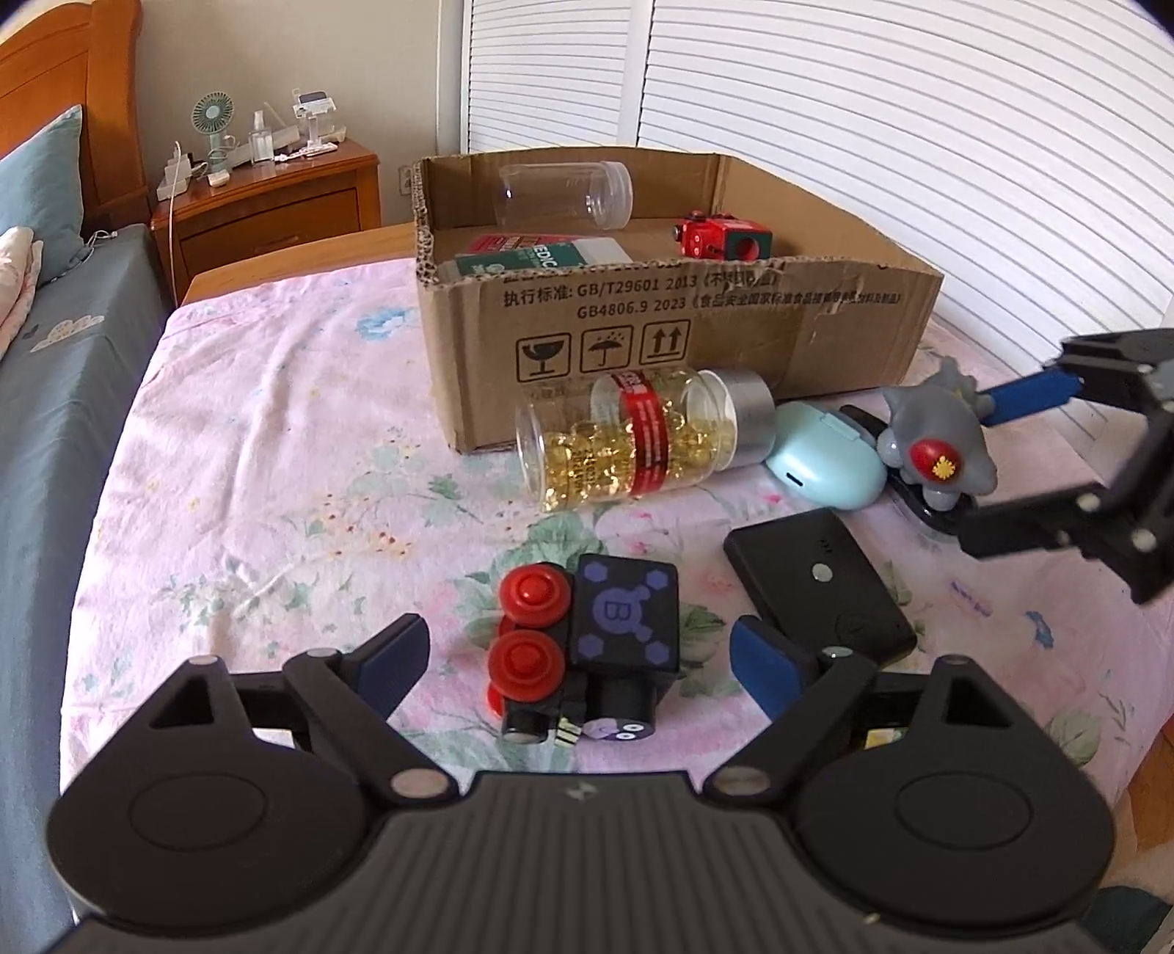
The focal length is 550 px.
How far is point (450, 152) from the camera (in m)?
1.285
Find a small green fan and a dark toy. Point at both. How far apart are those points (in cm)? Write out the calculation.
Small green fan: pixel (213, 111), depth ≈ 74.5 cm
Dark toy: pixel (585, 654), depth ≈ 13.3 cm
Gap in the image plane ≈ 115.3 cm
Depth gap = 74.5 - 13.3 = 61.2 cm
Distance = √(gap in the image plane² + depth gap²) = √(115.3² + 61.2²) = 130.5 cm
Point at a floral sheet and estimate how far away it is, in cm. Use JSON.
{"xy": [287, 501], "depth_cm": 19.6}
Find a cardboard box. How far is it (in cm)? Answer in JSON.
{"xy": [829, 316], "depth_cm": 21.9}
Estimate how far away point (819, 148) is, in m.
0.494
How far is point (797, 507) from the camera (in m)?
0.211
